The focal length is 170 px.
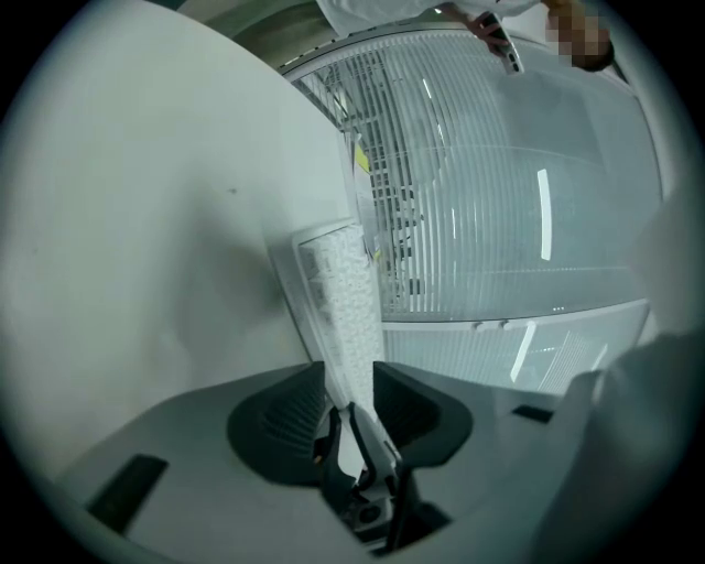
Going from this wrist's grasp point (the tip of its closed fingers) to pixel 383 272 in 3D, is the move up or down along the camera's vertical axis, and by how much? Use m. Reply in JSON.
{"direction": "up", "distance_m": 0.082}

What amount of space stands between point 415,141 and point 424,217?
0.215m

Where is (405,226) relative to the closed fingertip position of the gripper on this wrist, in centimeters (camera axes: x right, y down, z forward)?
(14.4, -21.0, 33.2)

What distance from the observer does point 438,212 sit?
0.403 meters

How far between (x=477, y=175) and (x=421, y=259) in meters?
0.285

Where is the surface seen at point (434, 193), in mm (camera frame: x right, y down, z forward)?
(223, -240, 390)

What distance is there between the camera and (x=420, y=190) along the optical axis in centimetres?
39.8

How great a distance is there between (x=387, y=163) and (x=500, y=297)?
20.63 inches

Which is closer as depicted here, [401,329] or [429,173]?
[429,173]

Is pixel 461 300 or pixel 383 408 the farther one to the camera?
pixel 461 300

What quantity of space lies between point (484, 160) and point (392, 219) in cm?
31.2

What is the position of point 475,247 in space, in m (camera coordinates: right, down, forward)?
(0.348, -0.098, 0.401)

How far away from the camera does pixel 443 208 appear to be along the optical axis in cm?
39.7

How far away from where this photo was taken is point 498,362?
467mm

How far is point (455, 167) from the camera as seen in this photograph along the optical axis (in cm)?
34.9

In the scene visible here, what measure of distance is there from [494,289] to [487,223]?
199 mm

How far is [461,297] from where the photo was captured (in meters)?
0.458

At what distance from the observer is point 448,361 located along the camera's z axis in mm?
534

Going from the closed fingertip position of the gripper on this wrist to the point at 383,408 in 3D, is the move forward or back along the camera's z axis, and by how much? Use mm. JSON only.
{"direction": "back", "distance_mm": 26}

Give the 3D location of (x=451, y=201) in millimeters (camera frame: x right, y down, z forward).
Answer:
(267, -219, 384)

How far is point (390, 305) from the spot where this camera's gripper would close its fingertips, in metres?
0.443

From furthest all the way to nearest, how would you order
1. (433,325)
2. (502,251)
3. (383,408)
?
1. (433,325)
2. (502,251)
3. (383,408)

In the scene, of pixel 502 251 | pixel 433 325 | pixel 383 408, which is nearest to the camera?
pixel 383 408

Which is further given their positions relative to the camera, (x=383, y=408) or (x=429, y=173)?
(x=429, y=173)

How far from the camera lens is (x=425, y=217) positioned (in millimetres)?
419

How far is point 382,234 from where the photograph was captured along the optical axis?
0.466 metres

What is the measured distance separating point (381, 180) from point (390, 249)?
7.85 inches
